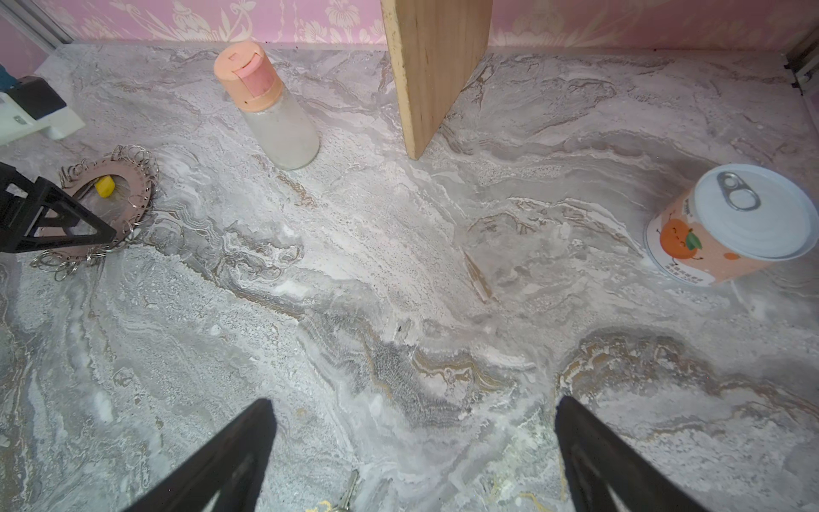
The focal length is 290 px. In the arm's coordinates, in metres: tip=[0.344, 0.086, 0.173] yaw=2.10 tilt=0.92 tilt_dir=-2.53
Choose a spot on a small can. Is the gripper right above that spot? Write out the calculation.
Small can: at (743, 221)
Spot straight below the gripper: (430, 404)
Error right in the image ≈ 0.235 m
Error up in the image ≈ 0.112 m
Image right, in the arm's axes = (cos(yaw), sin(yaw)) = (cos(2.10), sin(2.10)) = (-0.505, 0.863)
Image up, in the arm's axes = (-sin(yaw), cos(yaw)) = (-0.863, -0.505)
Move = error right × image right + error up × image up = 0.235 × (-0.505, 0.863) + 0.112 × (-0.863, -0.505) = (-0.215, 0.146) m
New position = tip + move = (0.344, 0.086) + (-0.215, 0.146) = (0.129, 0.232) m
Length of the move = √((-0.215)² + 0.146²) = 0.260 m
Lined up (within 0.02 m)? 0.260 ≥ 0.02, so no
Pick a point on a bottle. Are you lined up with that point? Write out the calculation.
Bottle: at (283, 129)
Spot straight below the gripper: (430, 404)
Error right in the image ≈ -0.146 m
Error up in the image ≈ 0.245 m
Image right, in the arm's axes = (cos(yaw), sin(yaw)) = (cos(2.10), sin(2.10)) = (-0.505, 0.863)
Image up, in the arm's axes = (-sin(yaw), cos(yaw)) = (-0.863, -0.505)
Move = error right × image right + error up × image up = -0.146 × (-0.505, 0.863) + 0.245 × (-0.863, -0.505) = (-0.138, -0.250) m
New position = tip + move = (0.344, 0.086) + (-0.138, -0.250) = (0.206, -0.164) m
Length of the move = √((-0.138)² + (-0.250)²) = 0.286 m
Lined up (within 0.02 m)? 0.286 ≥ 0.02, so no
